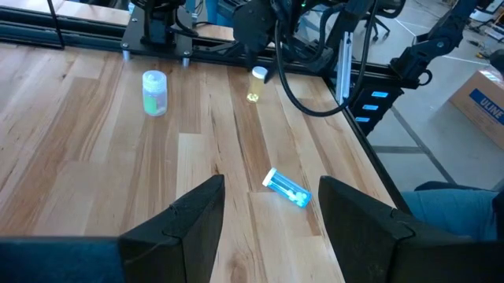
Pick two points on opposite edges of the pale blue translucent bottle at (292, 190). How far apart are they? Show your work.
Real size ≈ 6.2 cm
Opposite edges: (267, 175), (308, 201)
Size in pixels = sqrt((308 - 267)^2 + (201 - 175)^2) = 49 px
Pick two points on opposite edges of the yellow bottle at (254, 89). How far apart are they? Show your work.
Real size ≈ 6.6 cm
Opposite edges: (252, 102), (260, 67)
Size in pixels = sqrt((260 - 252)^2 + (102 - 67)^2) = 36 px
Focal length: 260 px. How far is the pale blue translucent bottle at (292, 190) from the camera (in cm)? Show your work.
Depth = focal length * real size / size in pixels = 260 * 6.2 / 49 = 32.9 cm
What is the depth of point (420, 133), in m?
2.023
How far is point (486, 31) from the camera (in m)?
3.748
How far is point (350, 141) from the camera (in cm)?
44.9
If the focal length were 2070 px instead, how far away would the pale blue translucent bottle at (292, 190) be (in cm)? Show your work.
Depth = focal length * real size / size in pixels = 2070 * 6.2 / 49 = 261.9 cm
